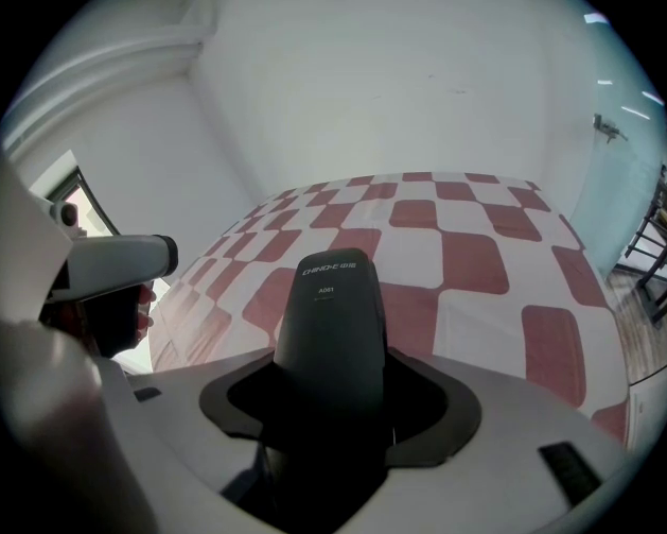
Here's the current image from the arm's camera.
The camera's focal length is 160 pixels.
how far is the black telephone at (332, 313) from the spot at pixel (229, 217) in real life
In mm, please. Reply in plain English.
The real-world distance between the spot at pixel (229, 217) and the black telephone at (332, 313) is approximately 1515 mm.

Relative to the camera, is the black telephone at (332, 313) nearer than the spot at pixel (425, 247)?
yes

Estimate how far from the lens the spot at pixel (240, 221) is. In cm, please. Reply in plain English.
Looking through the camera, the spot at pixel (240, 221) is about 48.5 cm away.

